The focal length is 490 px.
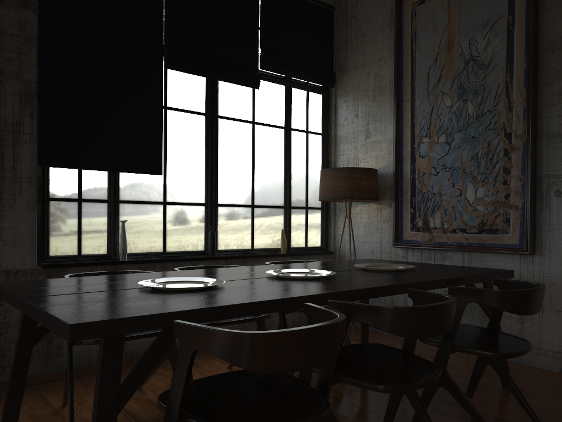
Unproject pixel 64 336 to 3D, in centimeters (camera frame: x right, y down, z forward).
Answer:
(-85, 43, 191)

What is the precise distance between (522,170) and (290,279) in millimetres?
2865

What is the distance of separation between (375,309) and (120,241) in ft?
10.6

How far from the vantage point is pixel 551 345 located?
465 centimetres

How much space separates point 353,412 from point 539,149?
10.2ft

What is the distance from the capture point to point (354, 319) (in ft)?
8.16

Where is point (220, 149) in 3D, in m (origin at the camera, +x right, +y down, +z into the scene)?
(-0.72, -0.91, 5.74)

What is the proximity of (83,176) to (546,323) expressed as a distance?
470cm

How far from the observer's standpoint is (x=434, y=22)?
5554 mm

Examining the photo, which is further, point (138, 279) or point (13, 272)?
point (13, 272)

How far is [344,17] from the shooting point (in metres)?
6.71

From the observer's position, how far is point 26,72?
4314mm

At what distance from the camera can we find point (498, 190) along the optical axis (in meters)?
4.99

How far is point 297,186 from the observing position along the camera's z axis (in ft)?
21.4

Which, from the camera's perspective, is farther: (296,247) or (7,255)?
(296,247)

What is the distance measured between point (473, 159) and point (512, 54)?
109 cm

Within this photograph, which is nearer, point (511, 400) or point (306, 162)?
point (511, 400)

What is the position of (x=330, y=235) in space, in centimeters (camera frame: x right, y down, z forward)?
(70, 12, 686)

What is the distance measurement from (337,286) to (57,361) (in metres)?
2.96

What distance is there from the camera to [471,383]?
3894 mm

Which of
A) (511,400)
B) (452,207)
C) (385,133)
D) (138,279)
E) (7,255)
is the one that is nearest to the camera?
(138,279)

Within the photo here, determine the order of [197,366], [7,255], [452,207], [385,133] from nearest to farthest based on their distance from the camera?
[7,255]
[197,366]
[452,207]
[385,133]

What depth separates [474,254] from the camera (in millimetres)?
5252
